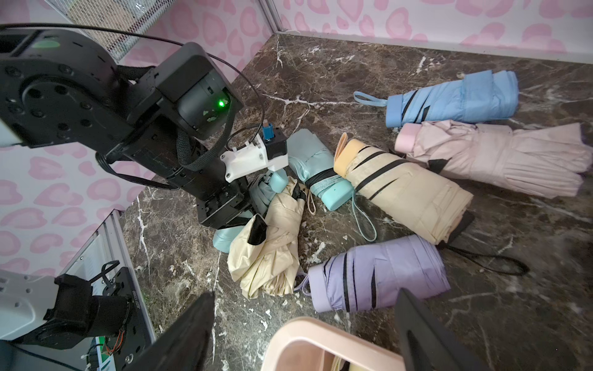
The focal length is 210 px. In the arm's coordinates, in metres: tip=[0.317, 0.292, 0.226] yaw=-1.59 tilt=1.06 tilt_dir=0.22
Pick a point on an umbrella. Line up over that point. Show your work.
Umbrella: pixel (478, 98)
Where the gripper would land: (364, 317)
Offset right in the image: about 0.192 m
Offset up in the image: about 0.234 m
Image right, in the arm's axes = (cos(yaw), sin(yaw)) = (cos(-1.59), sin(-1.59)) = (-0.019, -1.000)
Image up, in the arm's axes = (-sin(yaw), cos(yaw)) = (1.000, -0.019)
Move = offset right * image right + offset up * image up = 0.192 * (-0.019, -1.000) + 0.234 * (1.000, -0.019) = (0.230, -0.196) m
Goal = tip + move = (0.317, 0.292) + (0.230, -0.196) = (0.547, 0.096) m
Length of the move = sqrt(0.230^2 + (-0.196)^2) = 0.302 m
Lined up to begin with (within 0.02 m)? 0.302 >= 0.02, so no
